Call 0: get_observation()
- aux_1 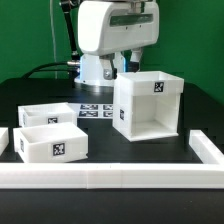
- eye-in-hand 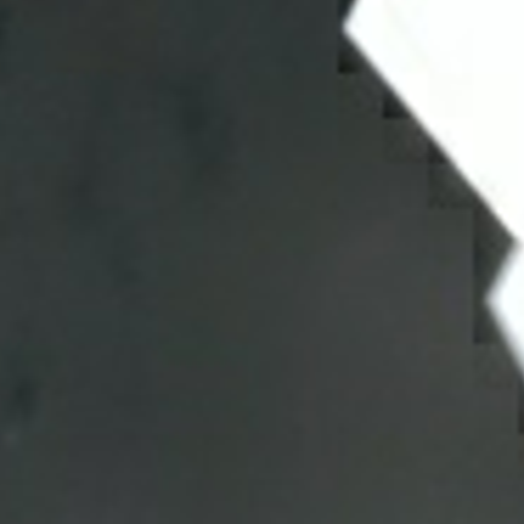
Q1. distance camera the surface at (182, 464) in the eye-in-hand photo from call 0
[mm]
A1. roughly 239 millimetres

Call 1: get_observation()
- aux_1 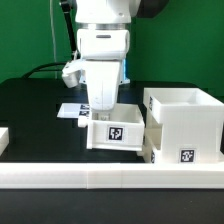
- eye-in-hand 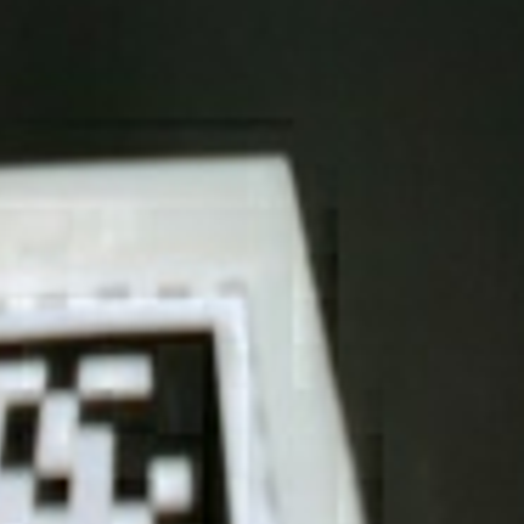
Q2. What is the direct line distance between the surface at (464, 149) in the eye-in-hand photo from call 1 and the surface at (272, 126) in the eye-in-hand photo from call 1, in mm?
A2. roughly 30 millimetres

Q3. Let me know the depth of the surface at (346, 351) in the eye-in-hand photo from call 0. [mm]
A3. roughly 238 millimetres

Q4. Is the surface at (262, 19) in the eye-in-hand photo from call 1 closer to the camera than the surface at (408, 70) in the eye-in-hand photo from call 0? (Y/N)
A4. Y

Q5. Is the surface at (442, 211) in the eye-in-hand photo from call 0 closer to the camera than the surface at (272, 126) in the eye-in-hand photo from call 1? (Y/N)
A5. N

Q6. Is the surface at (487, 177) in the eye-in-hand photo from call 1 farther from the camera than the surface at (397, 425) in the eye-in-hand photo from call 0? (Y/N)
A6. N

